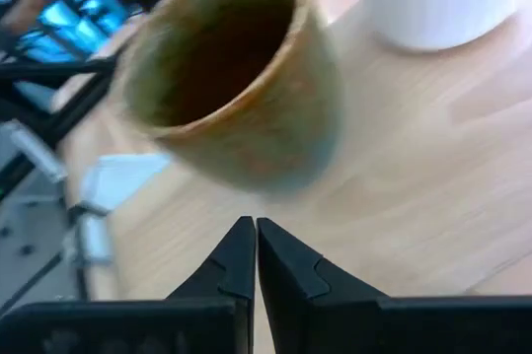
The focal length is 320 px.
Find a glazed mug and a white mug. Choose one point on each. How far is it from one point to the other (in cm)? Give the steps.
Glazed mug: pixel (225, 86), depth ≈ 20.9 cm
White mug: pixel (422, 24), depth ≈ 19.8 cm
Gap in the image plane ≈ 12.7 cm
Depth gap = 20.9 − 19.8 = 1.1 cm
Total distance = √(gap in the image plane² + depth gap²) = √(12.7² + 1.1²) = 12.7 cm
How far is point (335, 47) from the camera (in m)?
0.244
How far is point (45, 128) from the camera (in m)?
0.698
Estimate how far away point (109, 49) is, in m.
0.759
